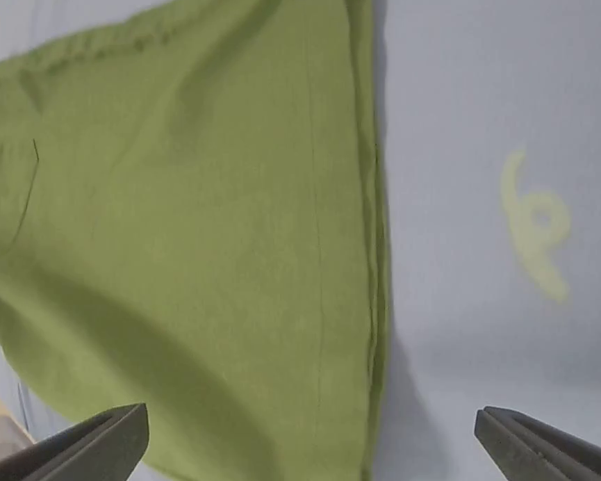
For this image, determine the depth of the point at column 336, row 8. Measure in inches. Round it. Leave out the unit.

6

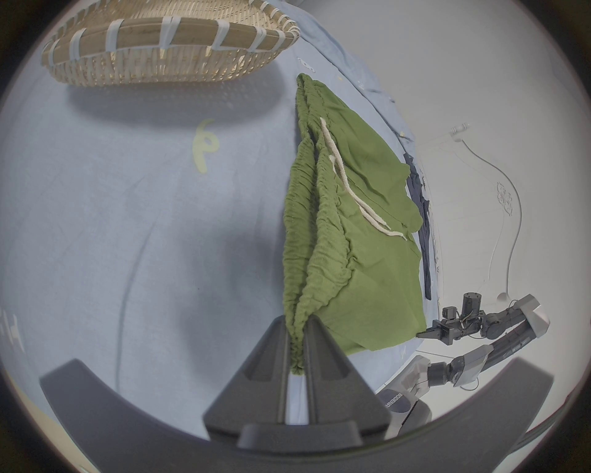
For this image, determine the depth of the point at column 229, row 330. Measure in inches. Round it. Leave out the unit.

4

